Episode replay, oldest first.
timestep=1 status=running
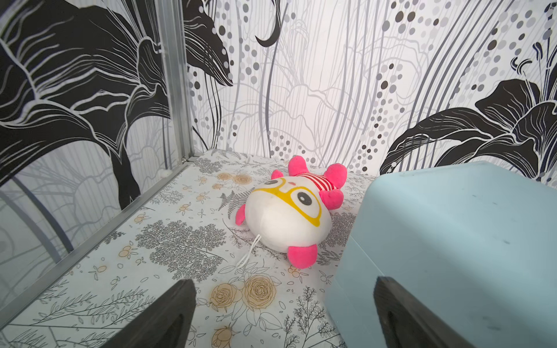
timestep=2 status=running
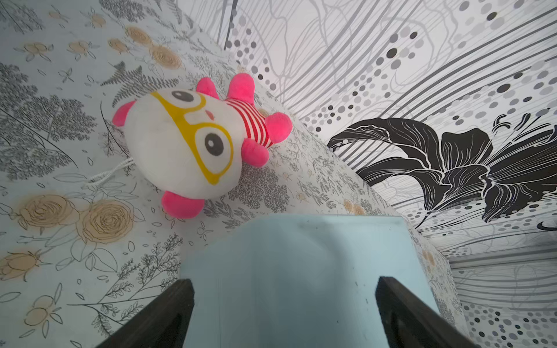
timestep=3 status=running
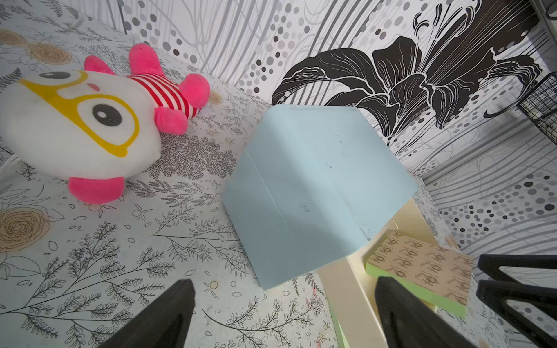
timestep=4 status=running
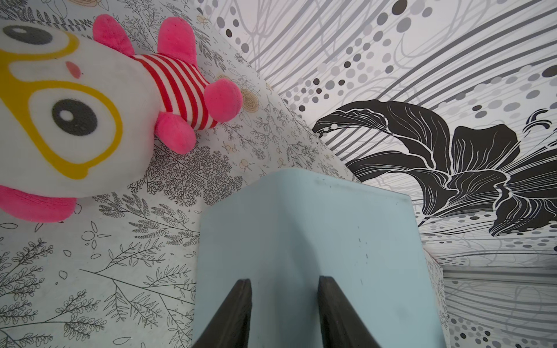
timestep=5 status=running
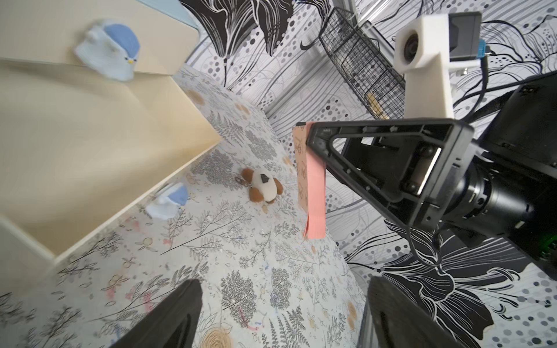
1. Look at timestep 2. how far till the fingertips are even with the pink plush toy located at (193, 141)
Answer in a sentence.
The axial distance from the jaws to the pink plush toy located at (193, 141) is 0.117 m.
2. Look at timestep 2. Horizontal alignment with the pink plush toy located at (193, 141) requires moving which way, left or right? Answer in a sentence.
Measured against the claw, the pink plush toy located at (193, 141) lies left.
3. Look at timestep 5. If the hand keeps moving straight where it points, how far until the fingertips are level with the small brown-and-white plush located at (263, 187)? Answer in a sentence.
Projected onto the approach axis, the distance from the fingertips to the small brown-and-white plush located at (263, 187) comes to 0.290 m.
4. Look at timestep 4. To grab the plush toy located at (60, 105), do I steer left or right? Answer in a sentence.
Relative to the gripper, the plush toy located at (60, 105) is on the left.
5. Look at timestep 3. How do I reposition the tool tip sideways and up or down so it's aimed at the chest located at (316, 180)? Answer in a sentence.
The in-plane displacement between the gripper axis and the chest located at (316, 180) amounts to 0.027 m to the right and 0.016 m up.
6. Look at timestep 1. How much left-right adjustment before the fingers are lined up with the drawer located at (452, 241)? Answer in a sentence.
Relative to the jaws, the side-to-side position of the drawer located at (452, 241) is 0.087 m to the right.
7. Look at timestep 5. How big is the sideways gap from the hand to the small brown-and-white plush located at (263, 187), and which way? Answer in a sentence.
The side-to-side move that centers the gripper on the small brown-and-white plush located at (263, 187) is 0.037 m to the left.
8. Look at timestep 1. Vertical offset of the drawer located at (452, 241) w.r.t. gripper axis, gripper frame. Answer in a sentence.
To line the gripper up with the drawer located at (452, 241) in its own frame, it must move 0.015 m up.
